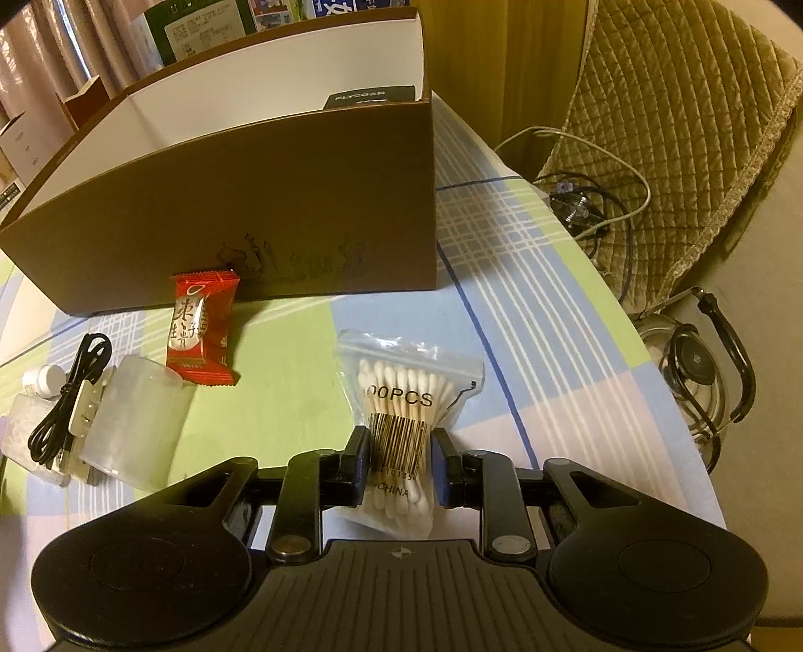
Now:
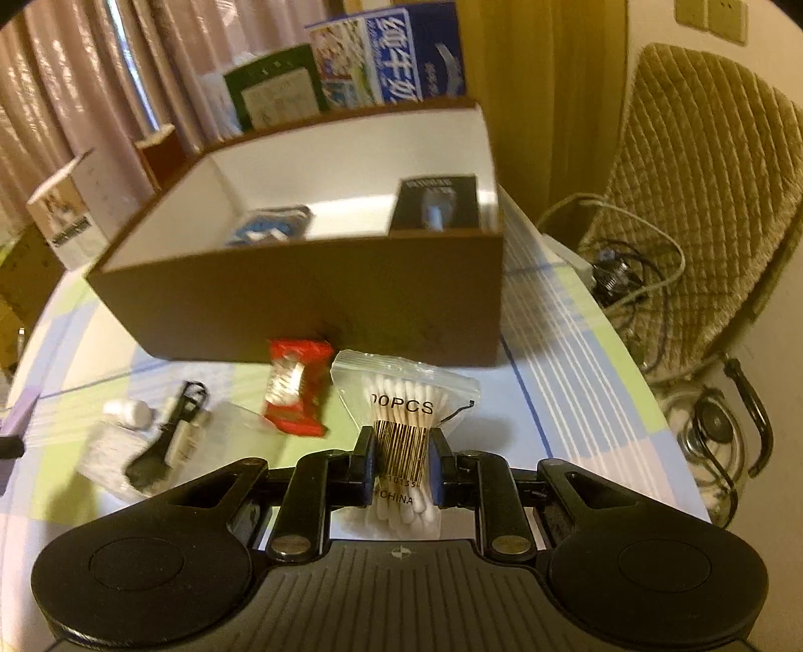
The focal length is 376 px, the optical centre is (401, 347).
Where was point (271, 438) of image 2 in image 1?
[179, 392]
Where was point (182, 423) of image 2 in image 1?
[84, 382]
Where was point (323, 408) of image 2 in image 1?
[235, 351]
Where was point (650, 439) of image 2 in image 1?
[631, 375]
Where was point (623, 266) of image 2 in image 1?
[582, 199]
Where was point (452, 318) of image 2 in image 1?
[376, 227]
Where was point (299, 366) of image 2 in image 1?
[201, 302]
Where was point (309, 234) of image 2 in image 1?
hidden
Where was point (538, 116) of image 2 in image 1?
[491, 44]
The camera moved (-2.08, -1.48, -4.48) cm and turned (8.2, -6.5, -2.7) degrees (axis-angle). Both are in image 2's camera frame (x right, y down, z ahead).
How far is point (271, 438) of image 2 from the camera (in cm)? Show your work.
In image 1: (179, 392)
Lens distortion: too large to triangulate
Depth by eye ≈ 24.5 cm
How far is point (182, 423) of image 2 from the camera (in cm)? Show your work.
In image 1: (84, 382)
Lens distortion: too large to triangulate
Depth by eye ≈ 22.8 cm
